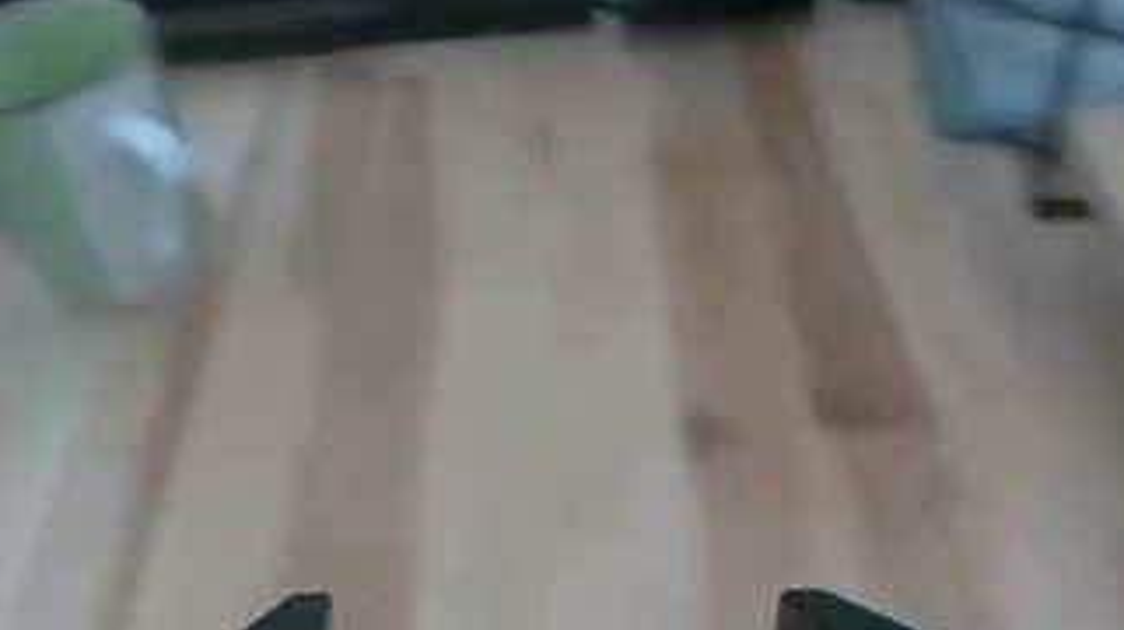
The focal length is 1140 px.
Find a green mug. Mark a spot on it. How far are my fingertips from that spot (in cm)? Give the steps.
Where the fingertips would meet: pixel (557, 629), depth ≈ 10.9 cm
Green mug: pixel (68, 148), depth ≈ 39.8 cm
Ahead = object depth − fingertip depth = 39.8 − 10.9 = 28.9 cm
Right of the fingertips ≈ -14.4 cm
Down from the fingertips ≈ -12.0 cm
Distance = √(ahead² + right² + down²) = √(28.9² + (-14.4)² + (-12.0)²) = 34.4 cm
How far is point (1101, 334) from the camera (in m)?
0.387
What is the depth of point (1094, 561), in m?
0.326
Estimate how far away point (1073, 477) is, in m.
0.347
